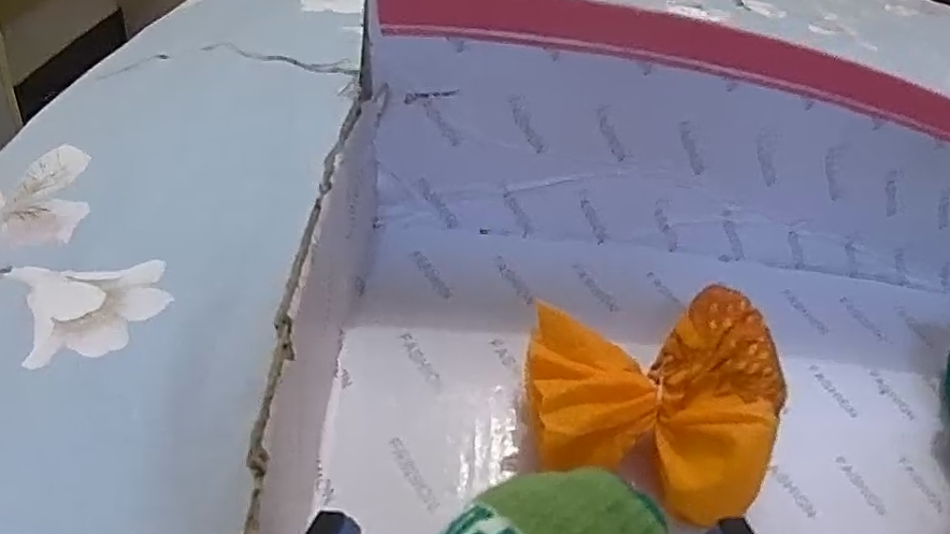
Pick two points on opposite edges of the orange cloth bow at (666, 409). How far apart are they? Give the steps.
Actual span ~ 6.6 cm
Edge pixels: (525, 420), (785, 400)
Span in the image = sqrt((785 - 525)**2 + (420 - 400)**2) = 261 px
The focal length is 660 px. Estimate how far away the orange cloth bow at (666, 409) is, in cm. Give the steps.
Distance = focal length * actual span / span in the image = 660 * 6.6 / 261 = 16.7 cm
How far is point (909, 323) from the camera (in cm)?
23.2
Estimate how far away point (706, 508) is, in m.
0.159
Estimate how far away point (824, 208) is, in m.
0.216
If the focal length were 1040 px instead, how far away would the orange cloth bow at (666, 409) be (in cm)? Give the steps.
Distance = focal length * actual span / span in the image = 1040 * 6.6 / 261 = 26.3 cm
